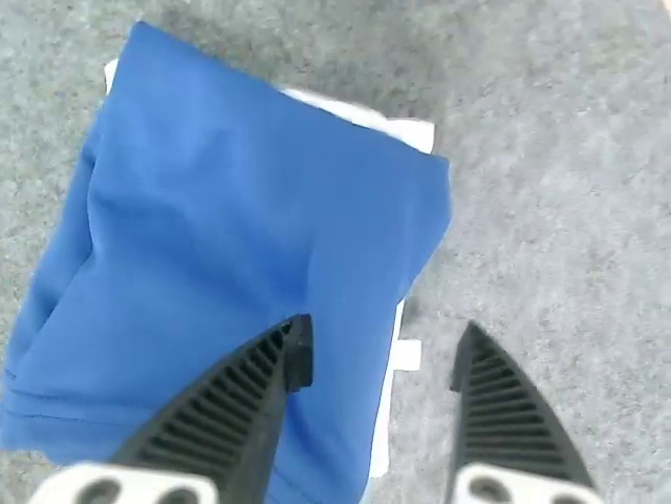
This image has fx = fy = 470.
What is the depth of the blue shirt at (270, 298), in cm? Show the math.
Physical size ≈ 14.9 cm
Edge pixels: (56, 230), (390, 337)
Apparent size = sqrt((390 - 56)^2 + (337 - 230)^2) = 351 px
Distance = focal length * physical size / apparent size = 470 * 14.9 / 351 = 20.0 cm
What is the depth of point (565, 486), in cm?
7.3
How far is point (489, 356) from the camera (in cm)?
11.0
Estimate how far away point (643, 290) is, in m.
0.240
